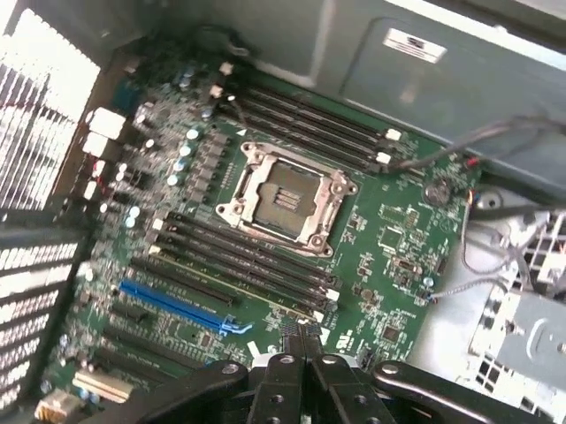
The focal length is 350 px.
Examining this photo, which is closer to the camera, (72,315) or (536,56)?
(536,56)

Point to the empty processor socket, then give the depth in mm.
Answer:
[288, 194], 289 mm

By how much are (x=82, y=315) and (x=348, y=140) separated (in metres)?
0.268

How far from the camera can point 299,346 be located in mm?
125

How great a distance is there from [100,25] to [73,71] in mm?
38

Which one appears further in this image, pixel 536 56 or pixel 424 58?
pixel 424 58

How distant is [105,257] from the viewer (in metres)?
0.292

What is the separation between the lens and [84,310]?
291 mm

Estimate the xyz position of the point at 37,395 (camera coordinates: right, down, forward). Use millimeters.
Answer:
(-205, 150, 289)

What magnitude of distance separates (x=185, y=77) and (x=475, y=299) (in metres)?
0.311

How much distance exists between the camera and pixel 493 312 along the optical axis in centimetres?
29.5

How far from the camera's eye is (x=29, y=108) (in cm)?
20.9

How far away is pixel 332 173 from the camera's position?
0.289 m

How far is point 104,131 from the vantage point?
0.264 m

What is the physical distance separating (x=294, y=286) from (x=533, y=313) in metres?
0.162

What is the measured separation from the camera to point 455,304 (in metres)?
0.297

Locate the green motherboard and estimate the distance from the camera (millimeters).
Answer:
[389,264], 290 millimeters

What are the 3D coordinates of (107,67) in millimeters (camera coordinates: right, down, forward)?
(-133, -113, 262)

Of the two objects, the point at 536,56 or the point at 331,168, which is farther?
the point at 331,168
